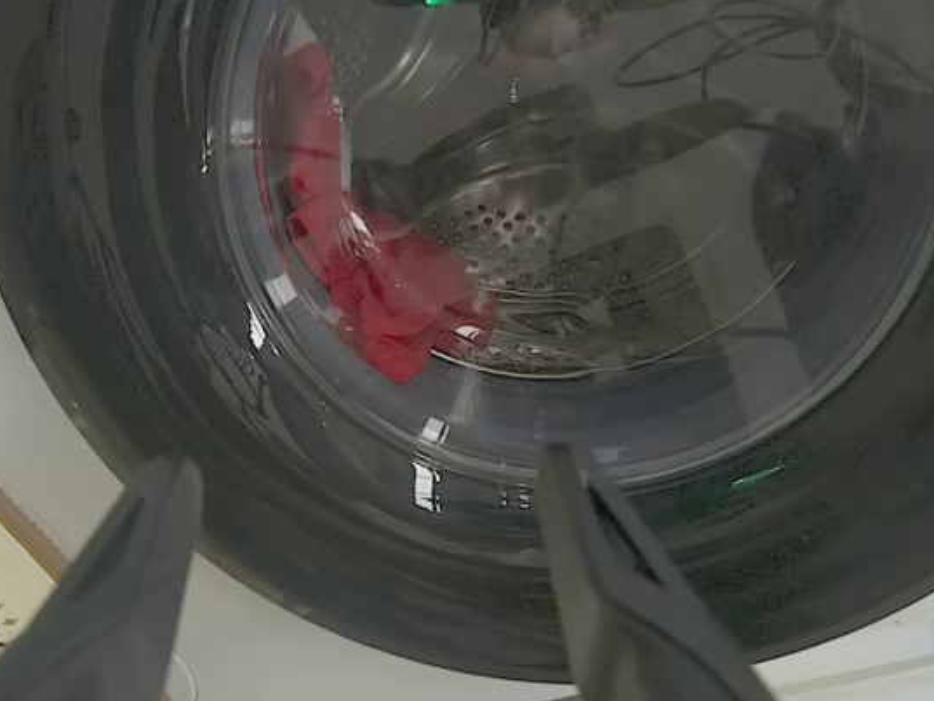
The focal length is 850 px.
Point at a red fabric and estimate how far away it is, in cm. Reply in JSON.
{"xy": [399, 280], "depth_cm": 42.3}
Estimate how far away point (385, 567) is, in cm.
38.6
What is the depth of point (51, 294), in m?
0.352
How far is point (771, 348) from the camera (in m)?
0.380
